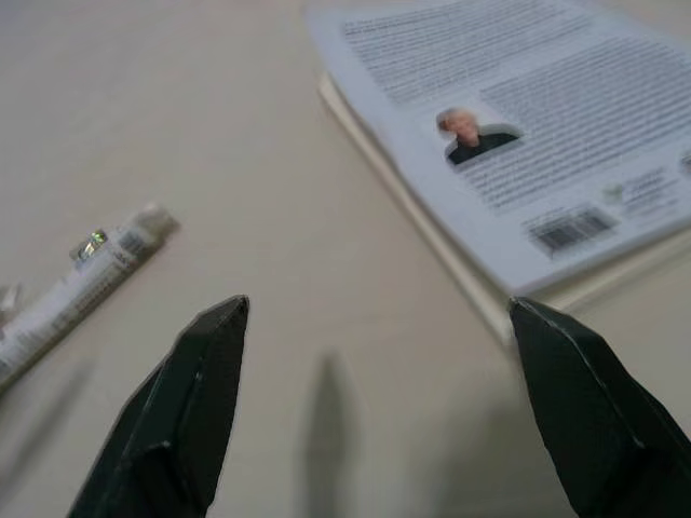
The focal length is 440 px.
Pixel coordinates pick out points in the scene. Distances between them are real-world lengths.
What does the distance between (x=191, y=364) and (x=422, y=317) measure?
8.9 centimetres

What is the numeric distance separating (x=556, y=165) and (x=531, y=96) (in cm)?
4.1

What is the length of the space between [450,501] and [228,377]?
7.2 cm

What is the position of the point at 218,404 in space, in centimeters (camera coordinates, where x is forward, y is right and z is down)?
(8.1, -2.3, 2.8)

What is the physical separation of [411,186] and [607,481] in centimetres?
11.6

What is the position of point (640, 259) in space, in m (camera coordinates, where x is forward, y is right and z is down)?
(0.128, 0.087, 0.002)

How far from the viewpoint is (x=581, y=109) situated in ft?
0.53

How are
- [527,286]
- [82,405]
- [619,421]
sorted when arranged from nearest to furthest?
1. [619,421]
2. [527,286]
3. [82,405]

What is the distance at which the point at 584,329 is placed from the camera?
0.08m

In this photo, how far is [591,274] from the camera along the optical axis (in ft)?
0.42

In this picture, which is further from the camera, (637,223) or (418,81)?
(418,81)

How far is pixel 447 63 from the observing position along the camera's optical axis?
0.20 meters

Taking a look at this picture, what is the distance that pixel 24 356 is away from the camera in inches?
7.86

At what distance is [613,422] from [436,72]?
0.553 ft

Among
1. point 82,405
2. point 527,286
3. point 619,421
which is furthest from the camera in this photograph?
point 82,405

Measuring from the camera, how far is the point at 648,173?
0.444 ft

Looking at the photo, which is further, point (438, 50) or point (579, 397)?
point (438, 50)

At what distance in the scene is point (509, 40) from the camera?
199 mm

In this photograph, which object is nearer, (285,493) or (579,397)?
(579,397)

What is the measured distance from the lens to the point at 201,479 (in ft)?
0.23

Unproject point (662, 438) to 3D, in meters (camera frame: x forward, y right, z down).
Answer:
(0.063, 0.046, 0.027)

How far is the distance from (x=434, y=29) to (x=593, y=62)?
78mm

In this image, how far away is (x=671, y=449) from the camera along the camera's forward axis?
0.202 feet
